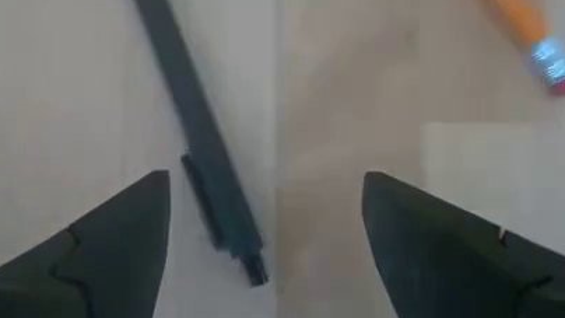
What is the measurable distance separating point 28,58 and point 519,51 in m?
0.163

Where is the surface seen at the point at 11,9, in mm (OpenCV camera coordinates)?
(-83, -46, 127)

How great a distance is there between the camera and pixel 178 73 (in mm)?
134

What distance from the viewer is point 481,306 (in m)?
0.068

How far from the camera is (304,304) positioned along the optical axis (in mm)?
140

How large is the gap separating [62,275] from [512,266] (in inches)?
2.44

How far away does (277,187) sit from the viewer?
0.464 feet

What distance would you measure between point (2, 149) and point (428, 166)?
13.2 cm

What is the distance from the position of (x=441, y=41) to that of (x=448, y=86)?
1.6 centimetres

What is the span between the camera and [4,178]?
0.401 ft

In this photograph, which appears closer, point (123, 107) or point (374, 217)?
point (374, 217)

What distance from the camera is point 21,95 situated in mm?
125

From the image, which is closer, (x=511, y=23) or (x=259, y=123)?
(x=259, y=123)

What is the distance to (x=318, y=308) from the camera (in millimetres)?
141

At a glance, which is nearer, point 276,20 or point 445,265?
point 445,265

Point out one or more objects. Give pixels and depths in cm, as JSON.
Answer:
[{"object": "pen", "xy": [178, 84], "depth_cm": 13.4}]

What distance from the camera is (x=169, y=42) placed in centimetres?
13.5

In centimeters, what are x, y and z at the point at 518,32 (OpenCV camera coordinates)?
(8.1, -4.4, 16.6)
